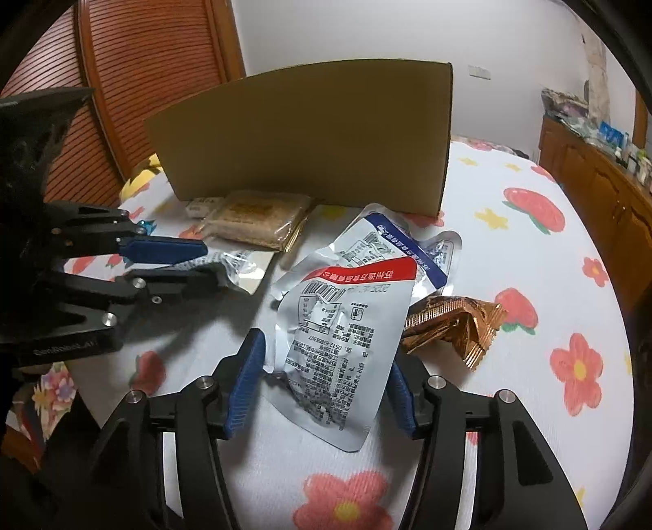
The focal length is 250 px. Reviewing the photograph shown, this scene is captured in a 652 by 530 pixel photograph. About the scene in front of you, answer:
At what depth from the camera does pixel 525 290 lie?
0.413 feet

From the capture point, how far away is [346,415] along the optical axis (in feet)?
0.299

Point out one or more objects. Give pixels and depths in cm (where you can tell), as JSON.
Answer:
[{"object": "red band", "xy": [366, 271]}, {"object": "blue-banded silver pouch", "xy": [390, 241], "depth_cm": 14.2}, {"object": "crumpled copper foil wrapper", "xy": [456, 321], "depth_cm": 10.0}]

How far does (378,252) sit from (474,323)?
6.6 cm

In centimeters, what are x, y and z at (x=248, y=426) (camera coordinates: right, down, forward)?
(-3.5, 7.7, 10.2)

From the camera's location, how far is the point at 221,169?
0.703 feet

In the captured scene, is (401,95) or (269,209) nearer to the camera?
(401,95)

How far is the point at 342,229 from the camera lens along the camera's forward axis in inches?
7.49

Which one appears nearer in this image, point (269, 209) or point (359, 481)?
point (359, 481)

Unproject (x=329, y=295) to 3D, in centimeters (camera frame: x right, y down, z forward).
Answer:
(0.4, 1.1, 10.6)

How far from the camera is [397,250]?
0.137 m

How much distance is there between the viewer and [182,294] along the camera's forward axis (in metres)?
0.119

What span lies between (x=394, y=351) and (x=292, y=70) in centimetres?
17.0

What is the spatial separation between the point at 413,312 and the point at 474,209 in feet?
0.461

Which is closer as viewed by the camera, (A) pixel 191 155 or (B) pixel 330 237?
(B) pixel 330 237

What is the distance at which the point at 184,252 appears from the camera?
142 mm

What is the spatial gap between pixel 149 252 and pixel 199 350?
6.7cm

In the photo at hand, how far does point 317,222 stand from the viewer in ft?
0.657
